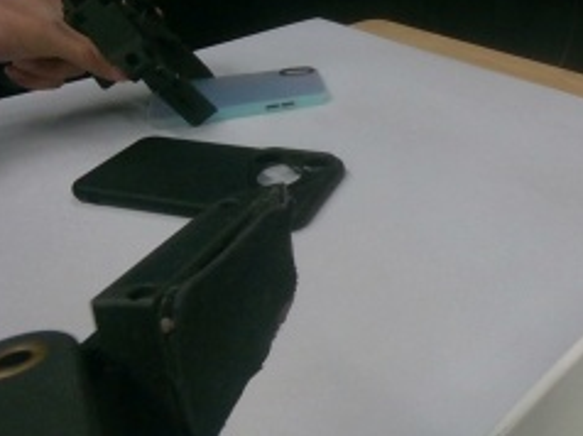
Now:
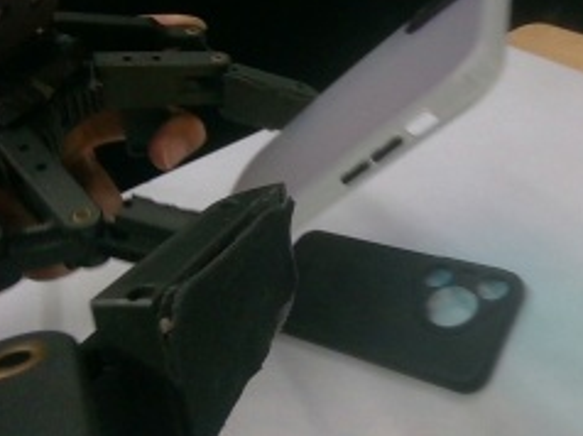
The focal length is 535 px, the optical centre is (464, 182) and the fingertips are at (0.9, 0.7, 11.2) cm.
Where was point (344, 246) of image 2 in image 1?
[181, 144]
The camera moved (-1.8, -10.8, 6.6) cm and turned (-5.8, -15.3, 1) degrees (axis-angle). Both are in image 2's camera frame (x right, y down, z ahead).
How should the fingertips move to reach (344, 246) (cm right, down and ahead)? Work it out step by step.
In image 1: (181, 144)
Lens distortion: small
With the camera's turn undone = (181, 144) rotated by (5.8, 15.3, -1) degrees = (342, 98)
Shift in y = 98 − 246 = -148 px
Pixels from centre = 98 − 182 = -84 px
Depth = (focal length × move down − pixels from centre × move ahead) / shift = (535 × (-10.8) − (-84) × 6.6) / (-148) = (-5778 − (-554.4)) / (-148) = -5223.6 / (-148) = 35.3 cm
Right of the camera = (x − centre x) × depth / focal length = (344 − 464) × 35.3 / 535 = -7.9 cm
Down from the camera = (y − centre y) × depth / focal length = (246 − 182) × 35.3 / 535 = 4.2 cm
From the fingertips = (right, down, depth) − fingertips = (-7.9, 4.2, 35.3) − (0.9, 0.7, 11.2) = (-8.8, 3.5, 24.1) cm
Would closing now pinch that exact spot? no
